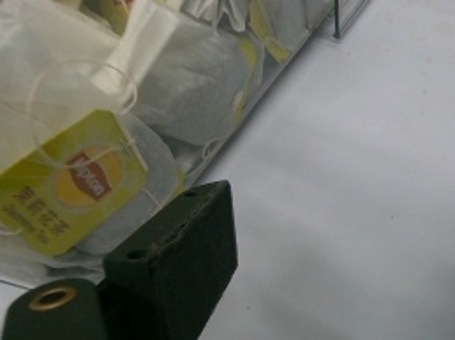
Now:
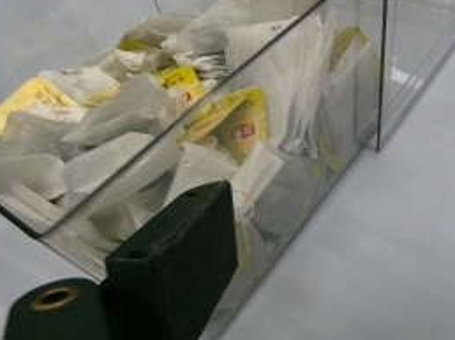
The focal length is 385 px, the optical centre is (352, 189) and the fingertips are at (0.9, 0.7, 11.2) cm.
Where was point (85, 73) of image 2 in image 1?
out of view
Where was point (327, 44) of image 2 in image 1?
out of view
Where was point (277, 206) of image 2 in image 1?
[187, 101]
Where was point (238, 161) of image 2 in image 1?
[120, 32]
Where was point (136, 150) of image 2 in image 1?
out of view
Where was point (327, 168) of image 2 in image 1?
[265, 55]
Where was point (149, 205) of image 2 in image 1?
out of view
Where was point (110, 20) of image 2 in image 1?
out of view
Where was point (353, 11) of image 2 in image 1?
out of view
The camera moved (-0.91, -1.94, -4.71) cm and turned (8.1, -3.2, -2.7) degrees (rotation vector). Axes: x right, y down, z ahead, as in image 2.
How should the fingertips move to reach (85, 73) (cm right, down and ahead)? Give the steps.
In image 1: out of view, so can't triangulate
Estimated depth ≈ 18.4 cm
Right of the camera ≈ -12.9 cm
Down from the camera ≈ -5.7 cm
From the fingertips = (right, down, depth) - fingertips = (-12.9, -5.7, 18.4) - (0.9, 0.7, 11.2) = (-13.8, -6.4, 7.2) cm
Between the fingers? no
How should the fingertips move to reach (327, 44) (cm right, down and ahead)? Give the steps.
In image 1: out of view, so can't triangulate
Estimated depth ≈ 15.5 cm
Right of the camera = (x - centre x) · depth / focal length = (327 - 352) · 15.5 / 385 = -1.0 cm
Down from the camera = (y - centre y) · depth / focal length = (44 - 189) · 15.5 / 385 = -5.8 cm
From the fingertips = (right, down, depth) - fingertips = (-1.0, -5.8, 15.5) - (0.9, 0.7, 11.2) = (-1.9, -6.5, 4.3) cm
Between the fingers? no
